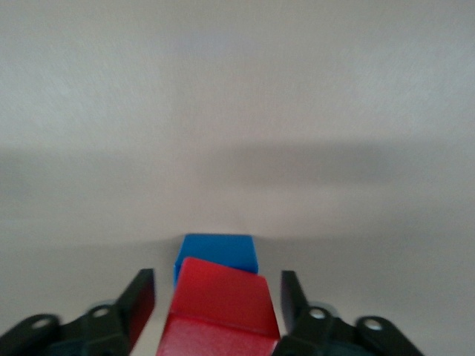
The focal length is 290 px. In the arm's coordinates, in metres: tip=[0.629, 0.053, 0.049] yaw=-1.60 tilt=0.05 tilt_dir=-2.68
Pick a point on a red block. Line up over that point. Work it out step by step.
Red block: pixel (219, 304)
Where the gripper would land: (220, 283)
Offset right in the image ≈ 0.001 m
Offset up in the image ≈ 0.006 m (measured parallel to the ground, though from here the point appears below the landing spot)
Image right, in the arm's axes = (cos(yaw), sin(yaw)) = (cos(-1.60), sin(-1.60)) = (-0.029, -1.000)
Image up, in the arm's axes = (-sin(yaw), cos(yaw)) = (1.000, -0.029)
Move = offset right * image right + offset up * image up = 0.001 * (-0.029, -1.000) + 0.006 * (1.000, -0.029) = (0.006, -0.001) m
Target = tip + move = (0.629, 0.053) + (0.006, -0.001) = (0.635, 0.052) m
Distance to move = sqrt(0.006^2 + (-0.001)^2) = 0.006 m
Lined up before the move (within 0.02 m)? 0.006 < 0.02, so yes
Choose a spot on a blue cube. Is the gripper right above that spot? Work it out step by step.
Blue cube: pixel (217, 254)
Where the gripper would land: (220, 283)
Offset right in the image ≈ -0.002 m
Offset up in the image ≈ 0.007 m
Image right, in the arm's axes = (cos(yaw), sin(yaw)) = (cos(-1.60), sin(-1.60)) = (-0.029, -1.000)
Image up, in the arm's axes = (-sin(yaw), cos(yaw)) = (1.000, -0.029)
Move = offset right * image right + offset up * image up = -0.002 * (-0.029, -1.000) + 0.007 * (1.000, -0.029) = (0.007, 0.002) m
Target = tip + move = (0.629, 0.053) + (0.007, 0.002) = (0.636, 0.055) m
Distance to move = sqrt(0.007^2 + 0.002^2) = 0.007 m
Lined up (within 0.02 m)? 0.007 < 0.02, so yes
